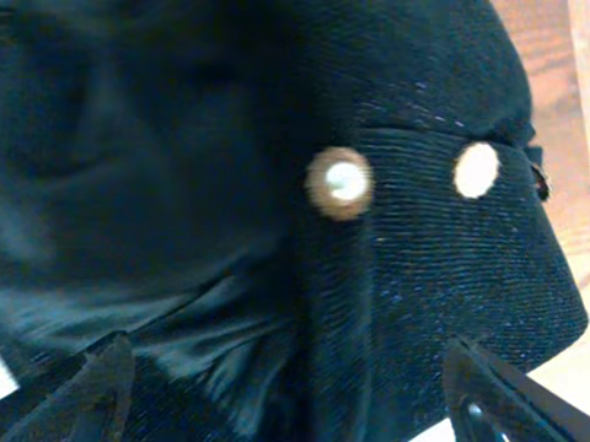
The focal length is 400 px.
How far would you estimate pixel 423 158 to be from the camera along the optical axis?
152 millimetres

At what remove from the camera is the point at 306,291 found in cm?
14.2

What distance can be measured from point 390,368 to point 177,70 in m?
0.145

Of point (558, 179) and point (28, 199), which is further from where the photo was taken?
point (558, 179)

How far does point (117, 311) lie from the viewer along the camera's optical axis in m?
0.148

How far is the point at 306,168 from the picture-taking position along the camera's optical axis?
13.4 cm

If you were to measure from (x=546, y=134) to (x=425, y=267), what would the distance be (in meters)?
0.343

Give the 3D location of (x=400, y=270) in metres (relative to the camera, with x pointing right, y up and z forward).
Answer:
(0.041, -0.019, 0.155)

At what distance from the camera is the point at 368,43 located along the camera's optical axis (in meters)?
0.141

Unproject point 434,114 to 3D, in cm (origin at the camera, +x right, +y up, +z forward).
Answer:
(5.4, 4.1, 15.4)

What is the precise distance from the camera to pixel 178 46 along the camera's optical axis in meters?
0.144

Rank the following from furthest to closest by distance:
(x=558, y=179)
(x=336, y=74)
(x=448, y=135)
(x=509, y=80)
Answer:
(x=558, y=179) → (x=509, y=80) → (x=448, y=135) → (x=336, y=74)

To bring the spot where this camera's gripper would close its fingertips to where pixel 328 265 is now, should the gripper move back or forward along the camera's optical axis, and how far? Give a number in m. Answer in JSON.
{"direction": "forward", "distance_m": 0.044}

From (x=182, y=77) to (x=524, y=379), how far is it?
0.135 m

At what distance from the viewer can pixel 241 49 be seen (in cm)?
14.1

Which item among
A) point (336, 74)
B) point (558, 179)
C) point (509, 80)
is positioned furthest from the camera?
point (558, 179)

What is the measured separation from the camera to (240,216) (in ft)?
0.460

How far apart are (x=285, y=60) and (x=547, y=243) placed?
15.5 cm

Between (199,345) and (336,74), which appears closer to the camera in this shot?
(336,74)

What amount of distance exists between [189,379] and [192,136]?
123 millimetres

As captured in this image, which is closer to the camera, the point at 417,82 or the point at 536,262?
the point at 417,82

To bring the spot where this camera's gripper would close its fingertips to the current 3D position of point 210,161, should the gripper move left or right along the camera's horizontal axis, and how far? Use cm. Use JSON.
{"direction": "left", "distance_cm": 2.8}

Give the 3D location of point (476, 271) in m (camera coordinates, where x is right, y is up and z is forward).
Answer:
(0.080, -0.022, 0.176)

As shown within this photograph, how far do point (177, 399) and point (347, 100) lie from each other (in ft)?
0.536

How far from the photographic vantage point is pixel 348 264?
0.140 meters

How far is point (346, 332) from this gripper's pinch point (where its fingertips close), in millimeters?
57

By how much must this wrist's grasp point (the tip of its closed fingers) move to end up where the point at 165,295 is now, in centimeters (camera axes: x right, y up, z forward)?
(-4.6, 0.7, 5.1)
